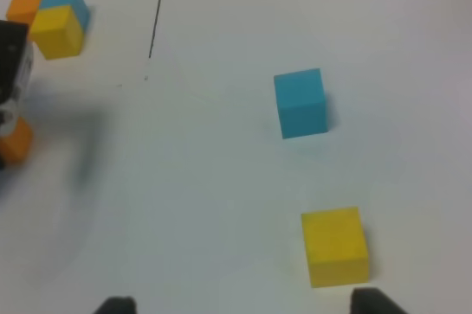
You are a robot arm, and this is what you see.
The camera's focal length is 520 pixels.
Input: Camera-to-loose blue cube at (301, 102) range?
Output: 431 millimetres, roughly.
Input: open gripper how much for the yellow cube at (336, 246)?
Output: Close to 41 millimetres.
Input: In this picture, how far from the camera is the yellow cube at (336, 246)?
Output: 354 millimetres.
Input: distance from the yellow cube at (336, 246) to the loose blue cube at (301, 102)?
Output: roughly 135 millimetres
